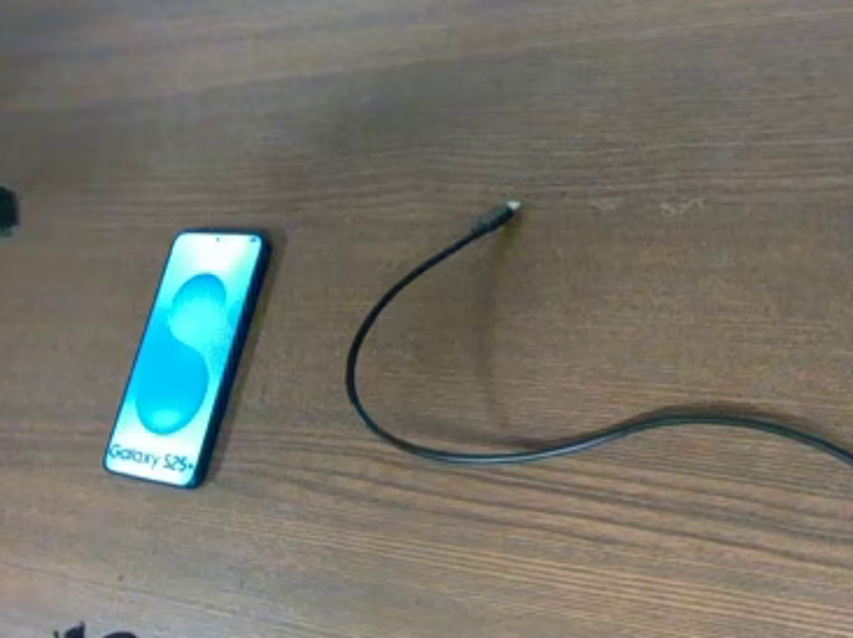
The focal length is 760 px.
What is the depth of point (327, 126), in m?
0.480
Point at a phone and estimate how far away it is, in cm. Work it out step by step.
Location: (182, 378)
Endpoints: (150, 481), (226, 231)
Span in pixels = sqrt((226 - 150)^2 + (481 - 231)^2) = 261 px
True span: about 15.9 cm
Depth = focal length * true span / span in pixels = 760 * 15.9 / 261 = 46.3 cm
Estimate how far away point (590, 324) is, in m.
0.382
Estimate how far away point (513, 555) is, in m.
0.363
